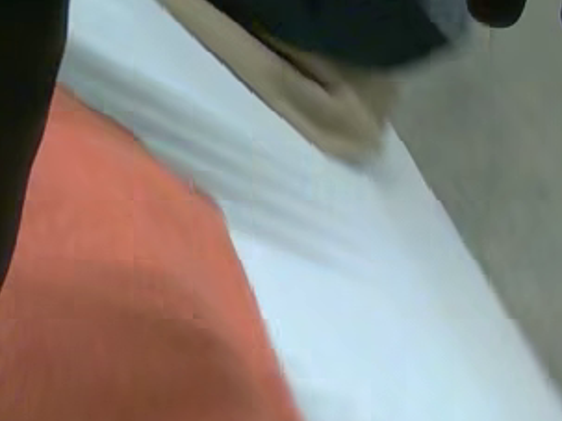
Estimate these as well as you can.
The depth of point <149, 364> is 26.1 cm.
For point <392, 390> versus point <442, 130>, the deeper object is point <442, 130>.
The distance separating point <442, 130> and point <522, 195> is roughly 13.8 cm.
Of point <188, 208> and point <522, 195>, the more distant from the viewpoint is point <522, 195>.
Relative to the camera, point <507, 165> sits at a depth of 76.5 cm.
